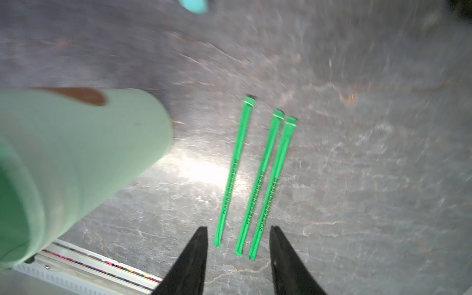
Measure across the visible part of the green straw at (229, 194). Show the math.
True size ≈ 23.3 cm
Endpoints: (218, 248), (250, 97)
Size in the image = √((250 − 218)² + (248 − 97)²) = 154 px
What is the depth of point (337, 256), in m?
0.268
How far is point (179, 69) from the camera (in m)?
0.214
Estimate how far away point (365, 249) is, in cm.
26.0
